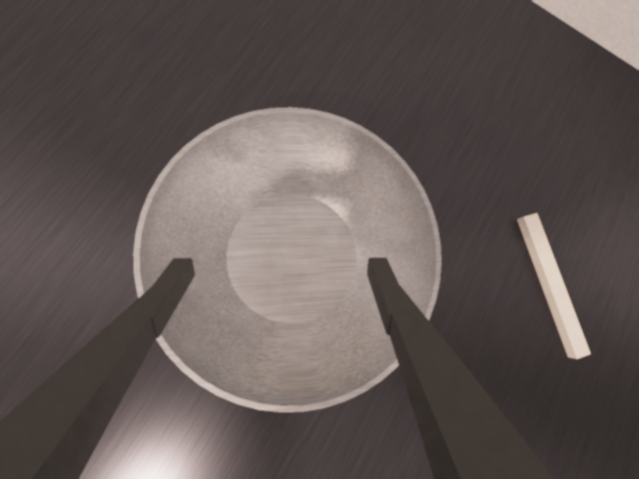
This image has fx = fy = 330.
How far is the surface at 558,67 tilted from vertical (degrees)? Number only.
90
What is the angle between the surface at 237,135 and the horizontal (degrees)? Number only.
59
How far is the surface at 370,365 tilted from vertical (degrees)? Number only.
31
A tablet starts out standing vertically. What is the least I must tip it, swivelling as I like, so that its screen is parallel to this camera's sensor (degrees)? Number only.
78
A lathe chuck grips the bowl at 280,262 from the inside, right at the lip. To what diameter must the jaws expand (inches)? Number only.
5.8
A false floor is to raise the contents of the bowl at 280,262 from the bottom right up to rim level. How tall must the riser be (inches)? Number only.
1.4
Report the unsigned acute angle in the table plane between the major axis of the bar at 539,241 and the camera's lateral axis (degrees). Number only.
74
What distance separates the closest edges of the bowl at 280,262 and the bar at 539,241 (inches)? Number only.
3.6
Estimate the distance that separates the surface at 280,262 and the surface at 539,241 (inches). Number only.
6.9
